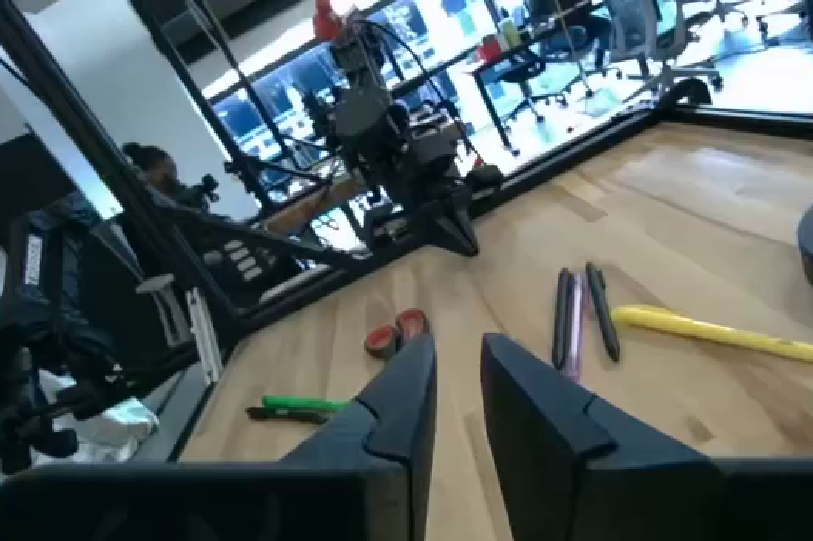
What left-right shift would put the TCP in line with the pens at (576, 313)? Roughly is fine.
Answer: 12 centimetres to the right.
How far in the gripper's pointing direction does the pens at (576, 313) lie beyond the fingertips? Roughly is fine.
Answer: 28 centimetres.
